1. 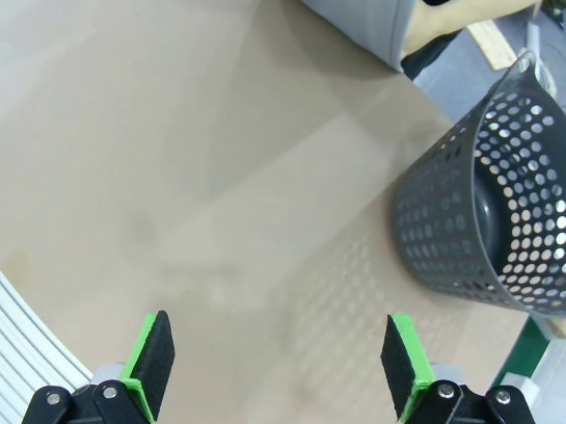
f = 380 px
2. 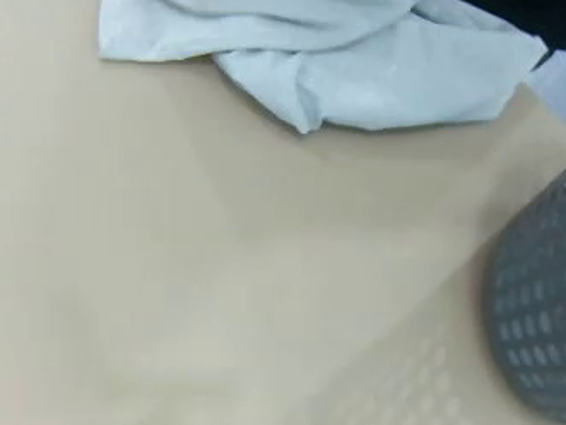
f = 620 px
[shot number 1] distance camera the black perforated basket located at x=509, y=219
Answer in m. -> 0.498
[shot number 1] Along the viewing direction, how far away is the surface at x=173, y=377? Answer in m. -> 0.391
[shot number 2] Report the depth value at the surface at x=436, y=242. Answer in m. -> 0.488
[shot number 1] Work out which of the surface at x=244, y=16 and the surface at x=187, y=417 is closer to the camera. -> surface at x=187, y=417
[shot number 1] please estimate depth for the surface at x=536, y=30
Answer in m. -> 2.021
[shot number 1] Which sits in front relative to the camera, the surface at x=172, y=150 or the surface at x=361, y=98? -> surface at x=172, y=150
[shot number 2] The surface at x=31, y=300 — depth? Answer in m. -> 0.413
